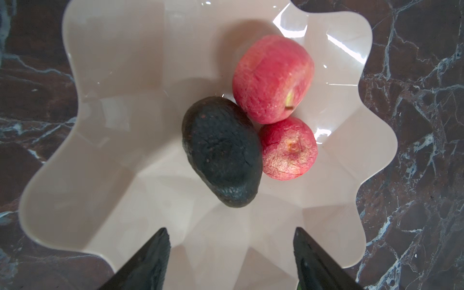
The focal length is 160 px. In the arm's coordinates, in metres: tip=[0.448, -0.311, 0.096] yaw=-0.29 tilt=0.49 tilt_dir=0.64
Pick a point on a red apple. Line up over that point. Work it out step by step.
Red apple: pixel (274, 70)
Spot straight below the gripper: (209, 191)
Error right in the picture ≈ 0.032 m
Error up in the picture ≈ 0.094 m
Picture right, in the arm's axes = (cos(yaw), sin(yaw)) = (cos(-0.29), sin(-0.29)) = (0.958, -0.286)
Picture up, in the arm's axes = (-sin(yaw), cos(yaw)) = (0.286, 0.958)
Move = error right · picture right + error up · picture up = 0.032 · (0.958, -0.286) + 0.094 · (0.286, 0.958) = (0.058, 0.081) m
Target = tip + move = (0.448, -0.311) + (0.058, 0.081) = (0.506, -0.230) m
Distance to move = √(0.058² + 0.081²) = 0.100 m
Lined up before the move (within 0.02 m)? 0.100 ≥ 0.02, so no
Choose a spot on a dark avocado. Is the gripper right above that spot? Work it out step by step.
Dark avocado: pixel (221, 144)
Spot straight below the gripper: (209, 191)
Error right in the picture ≈ 0.000 m
Error up in the picture ≈ 0.049 m
Picture right, in the arm's axes = (cos(yaw), sin(yaw)) = (cos(-0.29), sin(-0.29)) = (0.958, -0.286)
Picture up, in the arm's axes = (-sin(yaw), cos(yaw)) = (0.286, 0.958)
Move = error right · picture right + error up · picture up = 0.000 · (0.958, -0.286) + 0.049 · (0.286, 0.958) = (0.014, 0.047) m
Target = tip + move = (0.448, -0.311) + (0.014, 0.047) = (0.462, -0.264) m
Distance to move = √(0.014² + 0.047²) = 0.049 m
Lined up (within 0.02 m)? 0.049 ≥ 0.02, so no
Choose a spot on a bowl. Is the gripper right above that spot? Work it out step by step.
Bowl: pixel (155, 53)
Spot straight below the gripper: (209, 191)
Error right in the picture ≈ -0.041 m
Error up in the picture ≈ 0.106 m
Picture right, in the arm's axes = (cos(yaw), sin(yaw)) = (cos(-0.29), sin(-0.29)) = (0.958, -0.286)
Picture up, in the arm's axes = (-sin(yaw), cos(yaw)) = (0.286, 0.958)
Move = error right · picture right + error up · picture up = -0.041 · (0.958, -0.286) + 0.106 · (0.286, 0.958) = (-0.009, 0.113) m
Target = tip + move = (0.448, -0.311) + (-0.009, 0.113) = (0.439, -0.198) m
Distance to move = √((-0.009)² + 0.113²) = 0.113 m
Lined up (within 0.02 m)? 0.113 ≥ 0.02, so no
